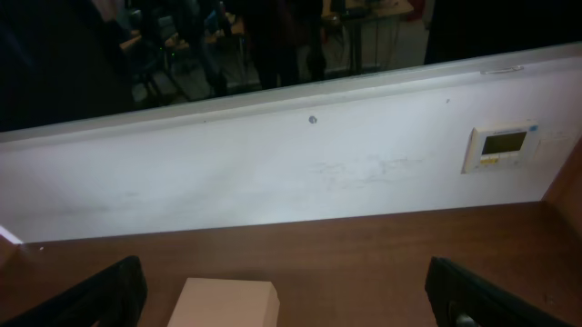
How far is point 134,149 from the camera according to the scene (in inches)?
27.93

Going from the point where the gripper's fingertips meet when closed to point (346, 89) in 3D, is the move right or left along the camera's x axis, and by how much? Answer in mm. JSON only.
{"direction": "right", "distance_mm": 116}

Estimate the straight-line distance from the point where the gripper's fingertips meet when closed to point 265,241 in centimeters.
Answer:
75.7

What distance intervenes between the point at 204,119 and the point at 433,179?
0.57 m

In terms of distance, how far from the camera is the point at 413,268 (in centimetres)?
68.8

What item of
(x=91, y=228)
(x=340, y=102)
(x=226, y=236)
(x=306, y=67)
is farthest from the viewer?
(x=91, y=228)

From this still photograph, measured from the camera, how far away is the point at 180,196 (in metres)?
0.81

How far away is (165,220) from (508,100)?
0.92m

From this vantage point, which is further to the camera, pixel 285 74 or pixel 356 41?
pixel 285 74

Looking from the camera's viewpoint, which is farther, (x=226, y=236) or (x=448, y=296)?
(x=226, y=236)

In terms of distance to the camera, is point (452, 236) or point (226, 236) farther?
point (226, 236)

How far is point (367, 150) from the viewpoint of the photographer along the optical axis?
0.68 m

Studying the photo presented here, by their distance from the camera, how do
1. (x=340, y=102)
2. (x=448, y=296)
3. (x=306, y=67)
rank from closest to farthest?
(x=448, y=296)
(x=340, y=102)
(x=306, y=67)

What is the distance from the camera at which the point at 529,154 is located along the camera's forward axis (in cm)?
65.8

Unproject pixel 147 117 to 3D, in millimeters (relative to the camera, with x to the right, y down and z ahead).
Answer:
(-317, -101, 664)

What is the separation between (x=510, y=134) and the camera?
62.4 centimetres

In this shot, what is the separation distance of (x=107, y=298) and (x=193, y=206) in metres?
0.80

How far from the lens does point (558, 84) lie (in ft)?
1.83

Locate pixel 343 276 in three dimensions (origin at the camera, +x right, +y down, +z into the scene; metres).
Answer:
(0.132, 0.274, 0.705)

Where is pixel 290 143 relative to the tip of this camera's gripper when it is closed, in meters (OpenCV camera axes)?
(0.005, -0.079, 0.581)

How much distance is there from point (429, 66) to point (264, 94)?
343mm

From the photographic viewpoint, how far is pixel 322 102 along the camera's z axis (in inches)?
23.88

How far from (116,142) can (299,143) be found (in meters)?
0.43

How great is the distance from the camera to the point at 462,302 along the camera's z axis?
77mm

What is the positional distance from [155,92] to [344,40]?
0.47 metres

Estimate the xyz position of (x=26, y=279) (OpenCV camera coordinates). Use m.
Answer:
(-0.779, 0.349, 0.871)

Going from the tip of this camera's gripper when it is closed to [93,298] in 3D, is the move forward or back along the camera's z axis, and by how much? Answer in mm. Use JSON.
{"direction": "back", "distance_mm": 25}
